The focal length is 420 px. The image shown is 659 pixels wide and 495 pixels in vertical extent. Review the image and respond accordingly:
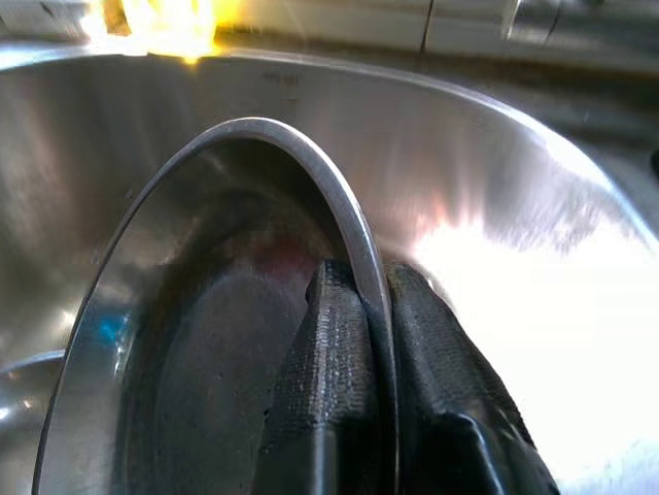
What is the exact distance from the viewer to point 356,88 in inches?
14.16

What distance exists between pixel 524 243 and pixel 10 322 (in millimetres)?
414

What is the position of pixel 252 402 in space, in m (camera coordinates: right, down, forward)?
(-0.027, 0.056, 0.145)

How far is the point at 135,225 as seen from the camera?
0.200 m

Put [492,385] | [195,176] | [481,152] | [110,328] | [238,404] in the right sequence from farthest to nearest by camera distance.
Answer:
[481,152] > [110,328] > [195,176] > [238,404] > [492,385]

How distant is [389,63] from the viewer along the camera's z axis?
0.372 m

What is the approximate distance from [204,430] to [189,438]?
11 mm

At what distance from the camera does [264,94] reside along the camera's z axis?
37.3 centimetres

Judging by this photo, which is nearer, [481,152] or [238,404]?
[238,404]

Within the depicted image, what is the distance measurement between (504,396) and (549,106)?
33.8cm

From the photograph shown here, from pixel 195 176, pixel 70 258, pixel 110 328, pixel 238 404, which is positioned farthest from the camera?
pixel 70 258

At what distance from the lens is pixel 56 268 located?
38.2 centimetres

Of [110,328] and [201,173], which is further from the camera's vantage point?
[110,328]

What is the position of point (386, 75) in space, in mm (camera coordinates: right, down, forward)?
(46, -140, 354)

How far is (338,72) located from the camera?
0.357 metres

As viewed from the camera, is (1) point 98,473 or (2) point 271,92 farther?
(2) point 271,92

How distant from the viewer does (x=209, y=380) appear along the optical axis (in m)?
0.171

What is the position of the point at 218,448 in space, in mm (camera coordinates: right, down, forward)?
(-42, 77, 155)

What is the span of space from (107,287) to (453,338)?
0.624 feet

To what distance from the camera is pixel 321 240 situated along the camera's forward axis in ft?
0.426

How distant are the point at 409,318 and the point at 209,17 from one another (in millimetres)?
379

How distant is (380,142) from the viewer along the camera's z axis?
37.7 centimetres

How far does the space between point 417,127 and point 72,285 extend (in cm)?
34.8
